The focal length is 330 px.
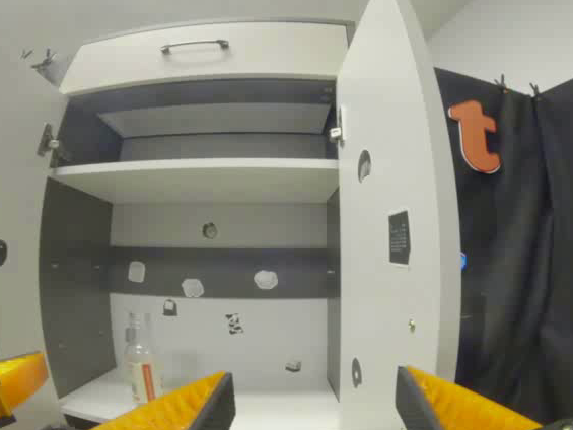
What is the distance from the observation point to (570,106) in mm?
773

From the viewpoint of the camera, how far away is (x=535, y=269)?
0.817 metres

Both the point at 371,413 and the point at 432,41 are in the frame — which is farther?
the point at 432,41

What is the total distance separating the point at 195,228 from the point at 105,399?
450 mm

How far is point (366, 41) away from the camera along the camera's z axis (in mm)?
304

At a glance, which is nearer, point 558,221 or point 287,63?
point 287,63

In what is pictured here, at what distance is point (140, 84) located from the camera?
0.458 m

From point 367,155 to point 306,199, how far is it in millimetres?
361

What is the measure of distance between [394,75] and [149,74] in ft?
1.319

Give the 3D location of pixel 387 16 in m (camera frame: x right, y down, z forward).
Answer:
(0.085, -0.206, 0.233)

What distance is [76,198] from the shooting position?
20.86 inches

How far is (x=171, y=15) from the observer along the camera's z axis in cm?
179.3

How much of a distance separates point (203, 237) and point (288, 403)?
43.7 centimetres

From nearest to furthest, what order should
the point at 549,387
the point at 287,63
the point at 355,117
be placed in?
the point at 355,117 < the point at 287,63 < the point at 549,387

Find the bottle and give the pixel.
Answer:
[140, 363]

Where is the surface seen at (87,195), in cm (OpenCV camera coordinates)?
(-40.6, -5.3, 57.5)

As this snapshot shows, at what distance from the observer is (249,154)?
0.724 m

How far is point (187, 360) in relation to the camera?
65.3cm
